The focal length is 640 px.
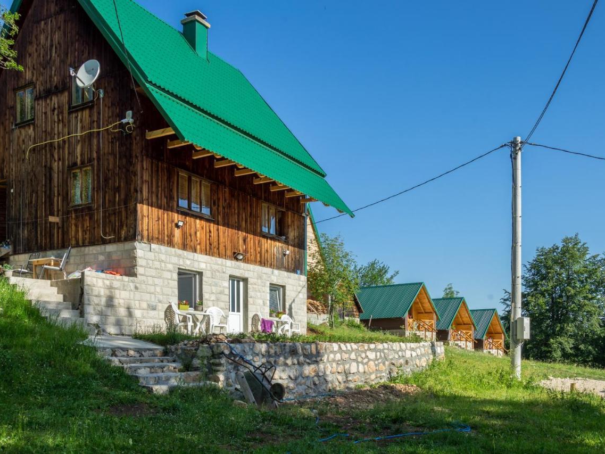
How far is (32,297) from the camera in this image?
13.8 meters

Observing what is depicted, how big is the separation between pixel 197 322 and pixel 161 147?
4689 mm

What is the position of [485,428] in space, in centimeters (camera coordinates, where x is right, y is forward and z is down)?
(272, 962, 299)

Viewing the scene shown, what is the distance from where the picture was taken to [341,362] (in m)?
15.9

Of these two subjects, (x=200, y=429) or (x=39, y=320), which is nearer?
(x=200, y=429)

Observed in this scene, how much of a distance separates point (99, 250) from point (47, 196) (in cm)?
267

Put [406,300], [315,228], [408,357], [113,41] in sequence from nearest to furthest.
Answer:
[113,41]
[408,357]
[315,228]
[406,300]

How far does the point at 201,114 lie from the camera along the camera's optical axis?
17383mm

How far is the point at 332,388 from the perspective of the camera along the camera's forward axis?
15210mm

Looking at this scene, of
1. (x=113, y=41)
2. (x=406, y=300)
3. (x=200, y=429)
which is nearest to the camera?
(x=200, y=429)

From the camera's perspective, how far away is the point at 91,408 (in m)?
8.40

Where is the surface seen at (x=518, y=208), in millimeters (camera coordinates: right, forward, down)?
(6097, 18241, -526)

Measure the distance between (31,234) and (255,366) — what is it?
934 cm

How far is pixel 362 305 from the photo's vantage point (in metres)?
42.8

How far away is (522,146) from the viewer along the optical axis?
18399 millimetres

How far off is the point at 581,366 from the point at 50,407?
3074 centimetres

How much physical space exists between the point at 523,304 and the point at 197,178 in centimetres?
3991

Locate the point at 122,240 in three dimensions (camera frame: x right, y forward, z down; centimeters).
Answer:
(-453, 1620, 34)

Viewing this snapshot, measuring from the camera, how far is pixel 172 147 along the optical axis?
671 inches

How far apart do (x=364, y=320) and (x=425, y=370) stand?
22526mm

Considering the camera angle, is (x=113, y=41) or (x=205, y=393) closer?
(x=205, y=393)

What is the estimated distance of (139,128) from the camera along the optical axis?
16.4 m
